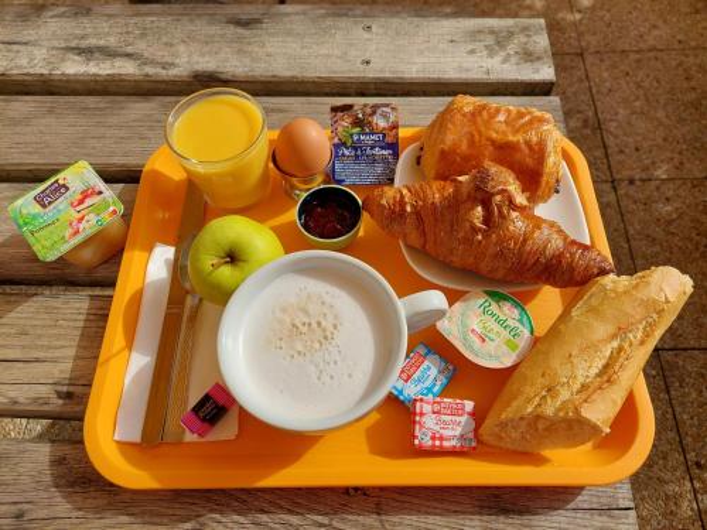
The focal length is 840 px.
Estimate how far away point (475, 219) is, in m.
0.595
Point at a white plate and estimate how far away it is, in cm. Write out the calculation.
Position in the image: (472, 280)
Edges: (400, 242), (586, 221)
Apparent size = sqrt((586 - 400)**2 + (242 - 221)**2) = 187 px
Real size ~ 14.0 cm
Depth = focal length * real size / apparent size = 840 * 14.0 / 187 = 62.9 cm
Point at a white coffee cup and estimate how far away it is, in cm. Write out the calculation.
Position in the image: (374, 287)
Edges: (221, 363), (444, 301)
Apparent size = sqrt((444 - 221)**2 + (363 - 301)**2) = 231 px
Real size ~ 14.6 cm
Depth = focal length * real size / apparent size = 840 * 14.6 / 231 = 53.1 cm
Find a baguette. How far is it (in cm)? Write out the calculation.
Position in the image: (587, 363)
Edges: (505, 445), (675, 270)
Apparent size = sqrt((675 - 505)**2 + (445 - 270)**2) = 244 px
Real size ~ 15.9 cm
Depth = focal length * real size / apparent size = 840 * 15.9 / 244 = 54.7 cm
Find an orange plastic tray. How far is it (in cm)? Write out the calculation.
Position in the image: (376, 430)
Edges: (101, 354), (652, 421)
Apparent size = sqrt((652 - 101)**2 + (421 - 354)**2) = 555 px
Real size ~ 37.3 cm
Depth = focal length * real size / apparent size = 840 * 37.3 / 555 = 56.5 cm
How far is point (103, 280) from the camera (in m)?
0.645
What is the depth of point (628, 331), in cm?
55.2
